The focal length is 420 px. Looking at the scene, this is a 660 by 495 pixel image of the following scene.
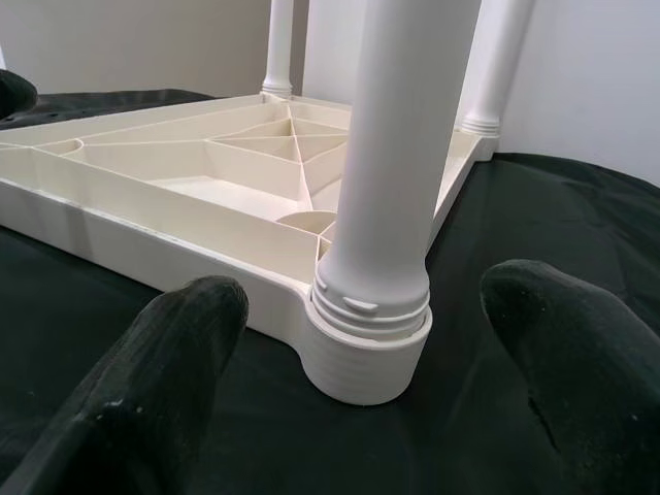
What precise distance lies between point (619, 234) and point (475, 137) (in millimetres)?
235

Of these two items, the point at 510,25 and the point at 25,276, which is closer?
the point at 25,276

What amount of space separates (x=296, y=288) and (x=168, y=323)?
0.438 ft

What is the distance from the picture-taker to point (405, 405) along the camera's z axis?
183 mm

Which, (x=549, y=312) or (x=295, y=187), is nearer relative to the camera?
(x=549, y=312)

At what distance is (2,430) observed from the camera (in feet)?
0.49

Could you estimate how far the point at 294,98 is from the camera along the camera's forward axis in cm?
70.7

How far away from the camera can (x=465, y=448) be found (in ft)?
0.55

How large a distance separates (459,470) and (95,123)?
387 millimetres

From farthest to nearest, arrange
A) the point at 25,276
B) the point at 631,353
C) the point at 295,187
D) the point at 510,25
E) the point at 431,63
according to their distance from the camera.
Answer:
the point at 510,25, the point at 295,187, the point at 25,276, the point at 431,63, the point at 631,353

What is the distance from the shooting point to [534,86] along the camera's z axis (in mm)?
563

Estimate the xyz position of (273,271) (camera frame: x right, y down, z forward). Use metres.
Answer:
(-0.030, 0.016, 0.219)

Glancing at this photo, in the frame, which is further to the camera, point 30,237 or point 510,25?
point 510,25

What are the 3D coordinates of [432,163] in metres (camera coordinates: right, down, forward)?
(0.038, -0.029, 0.156)

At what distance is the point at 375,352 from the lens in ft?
0.56

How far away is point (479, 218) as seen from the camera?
40.6 centimetres

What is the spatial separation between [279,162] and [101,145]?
5.56 inches

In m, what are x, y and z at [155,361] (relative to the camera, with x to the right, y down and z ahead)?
(-0.027, 0.018, 0.063)

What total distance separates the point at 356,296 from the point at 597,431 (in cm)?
11.3

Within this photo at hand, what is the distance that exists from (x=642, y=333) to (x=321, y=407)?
0.443 ft

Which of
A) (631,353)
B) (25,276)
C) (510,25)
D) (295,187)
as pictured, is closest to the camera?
(631,353)

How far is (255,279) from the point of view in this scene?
0.21 metres

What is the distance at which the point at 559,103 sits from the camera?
558 mm
